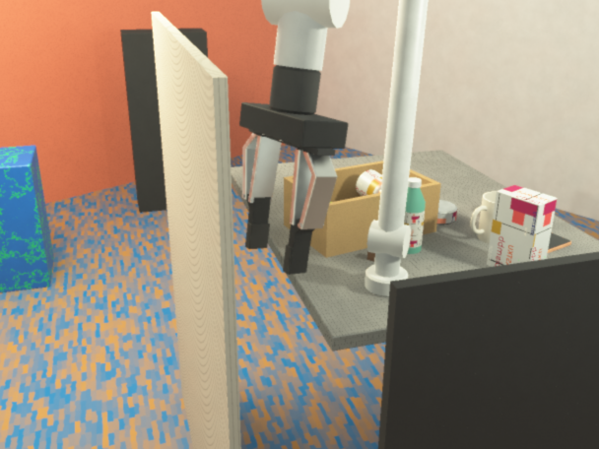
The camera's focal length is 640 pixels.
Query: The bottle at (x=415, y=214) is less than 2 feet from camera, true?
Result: No.
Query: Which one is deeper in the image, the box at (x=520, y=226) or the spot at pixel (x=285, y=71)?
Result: The box at (x=520, y=226).
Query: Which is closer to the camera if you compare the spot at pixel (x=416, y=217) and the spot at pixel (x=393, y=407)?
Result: The spot at pixel (x=393, y=407).
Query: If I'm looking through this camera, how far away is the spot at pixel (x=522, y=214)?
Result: 4.1 feet.
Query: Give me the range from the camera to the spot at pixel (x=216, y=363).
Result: 3.8 feet.
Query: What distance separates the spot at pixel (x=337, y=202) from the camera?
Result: 4.4 feet.
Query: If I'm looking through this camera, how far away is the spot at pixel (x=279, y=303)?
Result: 9.1 feet.
